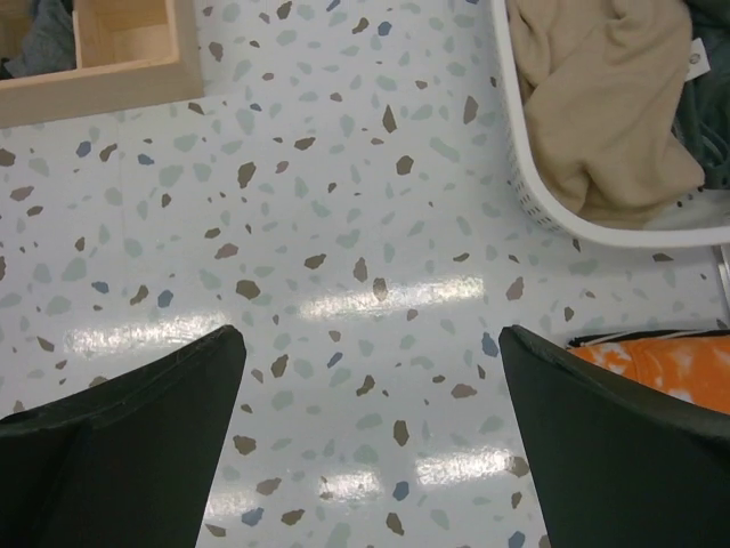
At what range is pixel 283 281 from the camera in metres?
0.383

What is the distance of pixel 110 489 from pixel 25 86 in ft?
1.333

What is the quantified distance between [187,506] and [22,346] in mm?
368

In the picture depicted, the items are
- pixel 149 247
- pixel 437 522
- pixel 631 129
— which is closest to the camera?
pixel 631 129

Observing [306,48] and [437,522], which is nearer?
[437,522]

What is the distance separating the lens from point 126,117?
1.319 ft

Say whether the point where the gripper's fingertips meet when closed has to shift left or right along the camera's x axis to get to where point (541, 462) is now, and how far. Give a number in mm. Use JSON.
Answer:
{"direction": "right", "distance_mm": 45}

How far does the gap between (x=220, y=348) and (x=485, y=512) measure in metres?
0.315

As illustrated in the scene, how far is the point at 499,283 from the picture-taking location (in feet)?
1.262

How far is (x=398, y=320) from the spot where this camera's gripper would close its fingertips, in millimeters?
232

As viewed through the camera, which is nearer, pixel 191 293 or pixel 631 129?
pixel 631 129

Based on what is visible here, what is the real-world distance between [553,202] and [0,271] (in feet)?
1.486

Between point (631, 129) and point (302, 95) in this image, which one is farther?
point (302, 95)

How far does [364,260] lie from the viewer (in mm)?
386

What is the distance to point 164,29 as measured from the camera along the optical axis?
408 mm

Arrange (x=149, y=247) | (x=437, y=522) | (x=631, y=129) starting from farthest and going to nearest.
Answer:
(x=149, y=247) → (x=437, y=522) → (x=631, y=129)

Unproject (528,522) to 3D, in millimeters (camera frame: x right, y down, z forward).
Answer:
(125, 195, 359)

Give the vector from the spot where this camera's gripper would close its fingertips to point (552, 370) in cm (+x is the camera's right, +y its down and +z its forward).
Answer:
(4.4, 0.4, -4.2)

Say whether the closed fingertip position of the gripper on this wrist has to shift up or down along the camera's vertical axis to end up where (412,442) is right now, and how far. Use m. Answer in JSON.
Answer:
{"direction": "down", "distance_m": 0.114}

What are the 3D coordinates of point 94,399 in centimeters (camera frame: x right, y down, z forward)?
(-5.3, 2.2, 8.3)

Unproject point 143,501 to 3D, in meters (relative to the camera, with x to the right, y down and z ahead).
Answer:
(-0.045, 0.043, 0.086)

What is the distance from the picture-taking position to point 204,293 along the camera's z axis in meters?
0.381

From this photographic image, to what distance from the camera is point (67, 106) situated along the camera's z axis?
1.261ft

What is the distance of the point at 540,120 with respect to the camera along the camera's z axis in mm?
325

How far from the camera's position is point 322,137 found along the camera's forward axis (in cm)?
40.1

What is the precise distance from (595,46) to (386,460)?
357mm

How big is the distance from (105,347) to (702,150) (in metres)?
0.506
